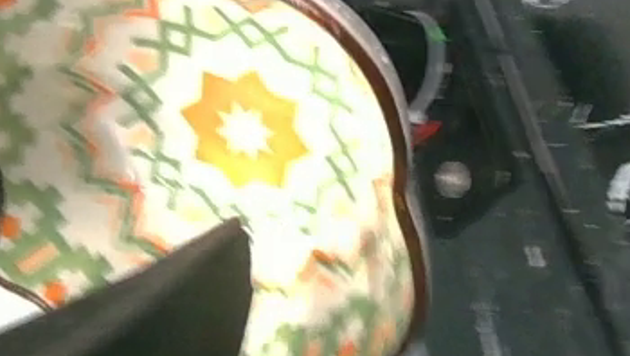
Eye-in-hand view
Operator: depth from camera for point <551, 268>
Answer in centimetres. Format: JSON
Robot: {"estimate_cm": 36.9}
Operator: Estimate how far point <342, 202> lies from point <551, 268> in the physical scene. Answer in centimetres. Format: JSON
Robot: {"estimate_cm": 25.5}
Operator: Find the distance between point <40, 252> and the camera. Answer in centimetres. Format: JSON
Robot: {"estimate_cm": 16.4}
